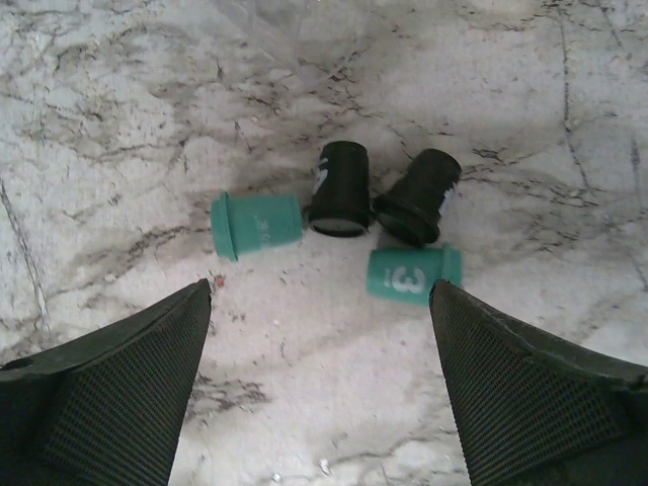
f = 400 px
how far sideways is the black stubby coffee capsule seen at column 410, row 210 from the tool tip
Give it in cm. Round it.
Estimate: 4 cm to the right.

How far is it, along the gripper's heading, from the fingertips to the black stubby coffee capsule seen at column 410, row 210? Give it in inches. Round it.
2 in or so.

